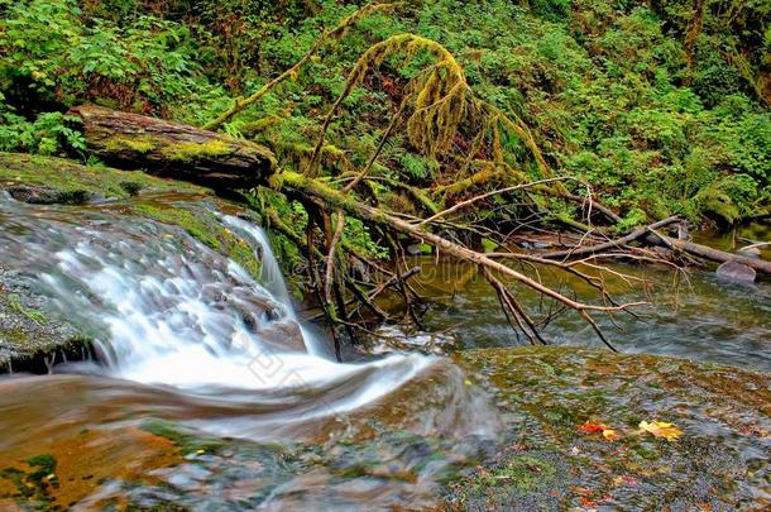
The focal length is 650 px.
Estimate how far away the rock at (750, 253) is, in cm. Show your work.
Edge pixels: (736, 251), (760, 252)
Real size ~ 38.0 cm
Size in pixels = sqrt((760 - 736)**2 + (252 - 251)**2) = 24 px
Distance from the camera = focal length * real size / size in pixels = 650 * 38.0 / 24 = 1029.2 cm
